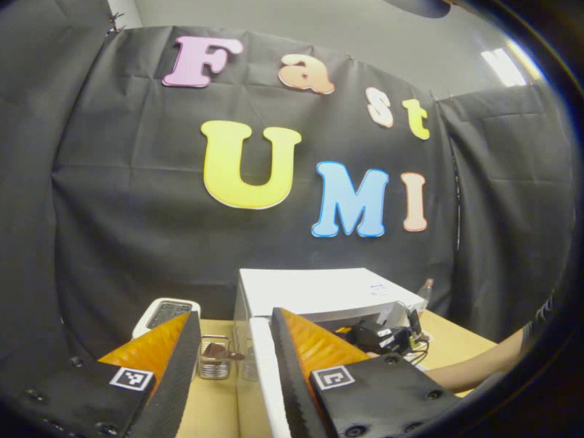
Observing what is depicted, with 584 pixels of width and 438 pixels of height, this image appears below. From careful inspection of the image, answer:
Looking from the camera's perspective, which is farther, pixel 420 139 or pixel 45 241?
pixel 420 139

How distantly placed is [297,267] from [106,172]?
2.458 ft

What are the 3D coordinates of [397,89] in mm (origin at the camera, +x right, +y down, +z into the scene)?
(659, -788, 1016)

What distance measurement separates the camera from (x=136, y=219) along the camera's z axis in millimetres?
584

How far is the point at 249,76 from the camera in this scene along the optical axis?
74.9 cm

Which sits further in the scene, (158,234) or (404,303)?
(158,234)

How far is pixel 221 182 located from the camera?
2.314ft

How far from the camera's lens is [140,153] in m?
0.582

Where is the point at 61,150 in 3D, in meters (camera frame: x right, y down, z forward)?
(-0.721, -0.252, 0.430)

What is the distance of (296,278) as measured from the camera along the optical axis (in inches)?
24.01

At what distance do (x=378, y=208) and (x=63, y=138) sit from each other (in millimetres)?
1265

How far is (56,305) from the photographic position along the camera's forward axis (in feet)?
1.354

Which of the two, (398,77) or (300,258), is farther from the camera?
(398,77)

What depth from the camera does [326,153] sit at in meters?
0.879

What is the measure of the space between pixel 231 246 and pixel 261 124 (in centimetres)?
50.4

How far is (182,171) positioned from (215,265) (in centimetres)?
36.1

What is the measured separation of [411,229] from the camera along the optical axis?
3.469 ft

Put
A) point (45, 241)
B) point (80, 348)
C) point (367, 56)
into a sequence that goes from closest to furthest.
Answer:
point (45, 241)
point (80, 348)
point (367, 56)

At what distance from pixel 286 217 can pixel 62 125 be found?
86.1 cm

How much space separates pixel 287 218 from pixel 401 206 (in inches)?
23.87

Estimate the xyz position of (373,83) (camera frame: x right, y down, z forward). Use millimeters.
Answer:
(478, -767, 962)

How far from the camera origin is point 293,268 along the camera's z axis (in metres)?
0.826

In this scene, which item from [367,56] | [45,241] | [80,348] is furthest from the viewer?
[367,56]
